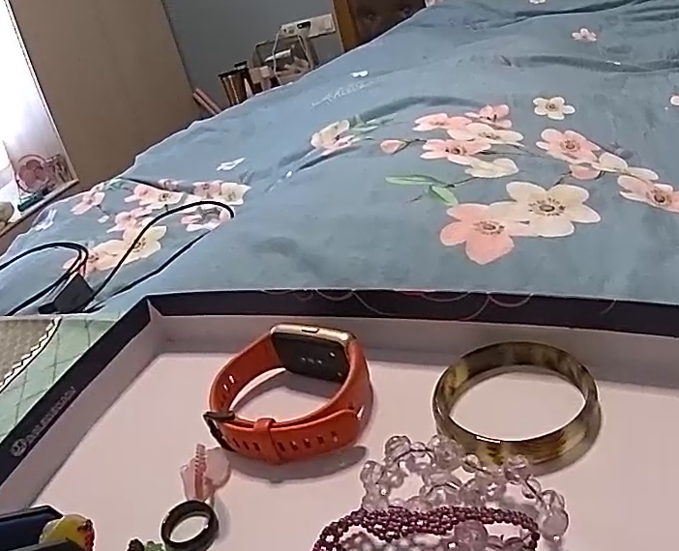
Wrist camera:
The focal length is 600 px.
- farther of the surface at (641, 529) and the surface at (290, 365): the surface at (290, 365)
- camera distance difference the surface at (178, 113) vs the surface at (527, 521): 2720mm
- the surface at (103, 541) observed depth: 207mm
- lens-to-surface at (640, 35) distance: 1364mm
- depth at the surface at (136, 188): 1102mm
